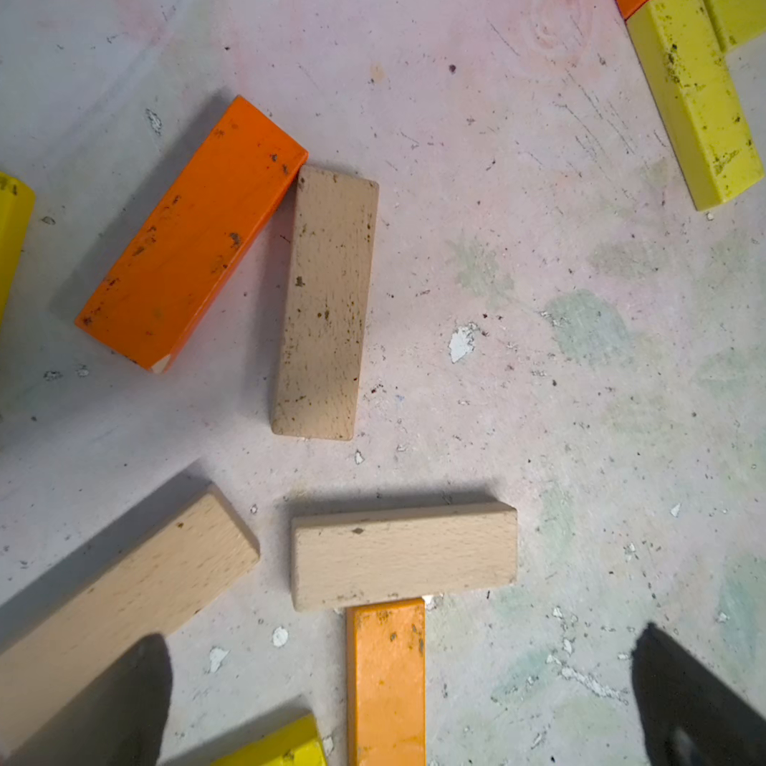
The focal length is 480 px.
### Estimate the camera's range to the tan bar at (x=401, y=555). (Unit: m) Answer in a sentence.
The range from the camera to the tan bar at (x=401, y=555) is 0.182 m.

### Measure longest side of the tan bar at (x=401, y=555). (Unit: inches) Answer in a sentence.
The physical length of the tan bar at (x=401, y=555) comes to roughly 3.5 in.

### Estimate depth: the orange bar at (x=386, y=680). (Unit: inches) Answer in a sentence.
In camera coordinates, the orange bar at (x=386, y=680) has a depth of 7.2 in.

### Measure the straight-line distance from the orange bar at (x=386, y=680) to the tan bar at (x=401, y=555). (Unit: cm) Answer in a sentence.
A straight line from the orange bar at (x=386, y=680) to the tan bar at (x=401, y=555) would be 4.5 cm long.

